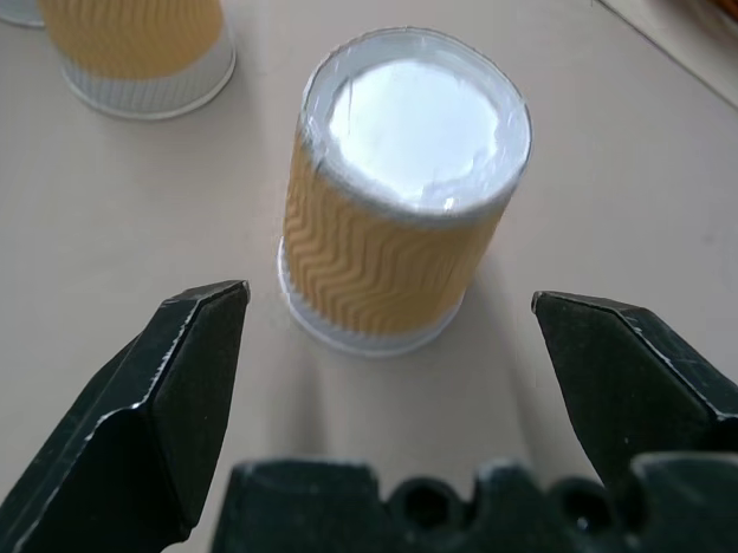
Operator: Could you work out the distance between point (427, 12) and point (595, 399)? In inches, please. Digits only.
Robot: 9.3
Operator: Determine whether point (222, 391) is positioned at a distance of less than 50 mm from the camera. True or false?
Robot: false
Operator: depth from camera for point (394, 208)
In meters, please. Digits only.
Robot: 0.106
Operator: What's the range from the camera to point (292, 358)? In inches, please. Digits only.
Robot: 6.3
